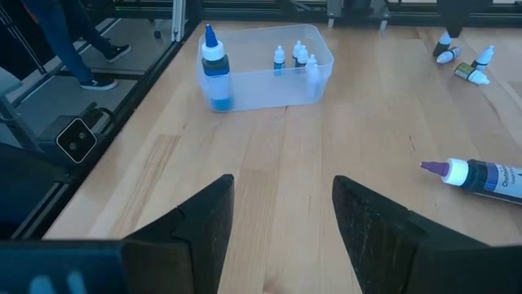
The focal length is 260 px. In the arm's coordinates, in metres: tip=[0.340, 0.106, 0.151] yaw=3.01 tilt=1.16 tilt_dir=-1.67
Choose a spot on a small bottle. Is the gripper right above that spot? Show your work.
Small bottle: at (474, 76)
Going straight down, the gripper lands: below the image
Gap right in the image: about 0.308 m
Gap up in the image: about 0.297 m
Image right, in the arm's axes = (cos(yaw), sin(yaw)) = (cos(3.01), sin(3.01)) = (-0.991, 0.131)
Image up, in the arm's axes = (-sin(yaw), cos(yaw)) = (-0.131, -0.991)
Move = gap right * image right + gap up * image up = 0.308 * (-0.991, 0.131) + 0.297 * (-0.131, -0.991) = (-0.344, -0.254) m
Target = tip + move = (0.340, 0.106) + (-0.344, -0.254) = (-0.004, -0.148) m
Distance to move = sqrt((-0.344)^2 + (-0.254)^2) = 0.428 m
Lined up (within 0.02 m)? 0.428 >= 0.02, so no
